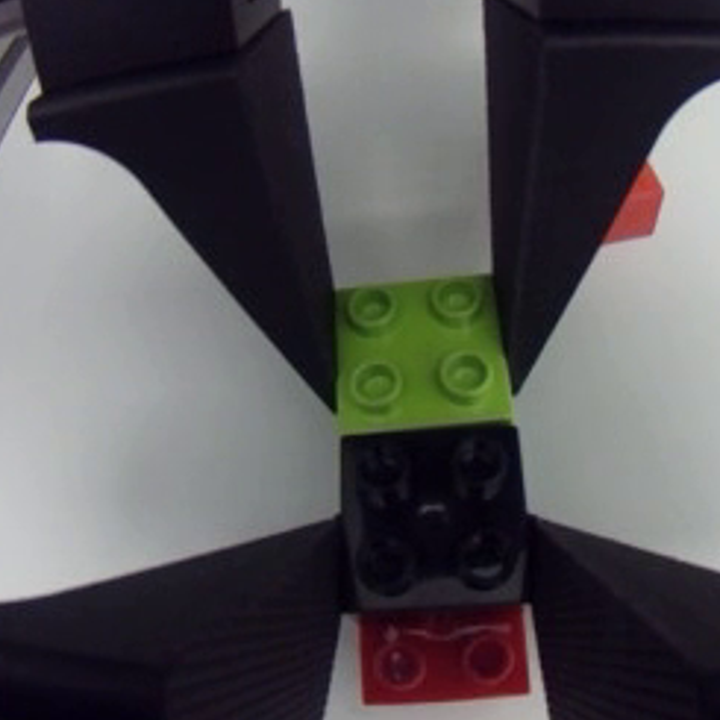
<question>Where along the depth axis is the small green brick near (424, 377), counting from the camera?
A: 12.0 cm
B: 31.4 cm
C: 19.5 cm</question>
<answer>A: 12.0 cm</answer>
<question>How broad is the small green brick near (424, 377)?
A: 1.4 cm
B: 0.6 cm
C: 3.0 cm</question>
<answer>C: 3.0 cm</answer>
